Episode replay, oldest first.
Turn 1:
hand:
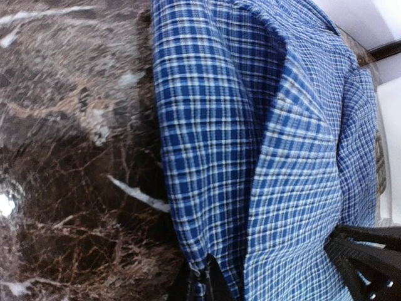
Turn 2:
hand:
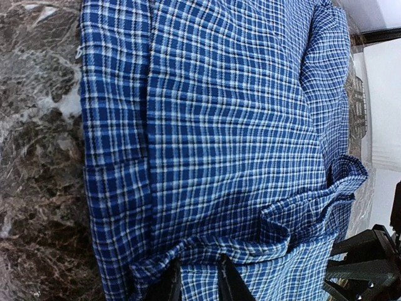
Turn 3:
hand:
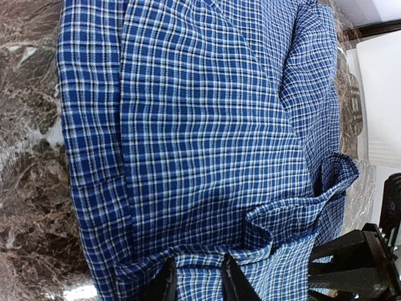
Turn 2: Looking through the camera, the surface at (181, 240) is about nine centimetres away.
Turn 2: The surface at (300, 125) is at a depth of thirteen centimetres.
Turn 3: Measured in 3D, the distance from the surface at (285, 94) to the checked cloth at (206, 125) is nine centimetres.
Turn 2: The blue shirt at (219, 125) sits ten centimetres from the camera.
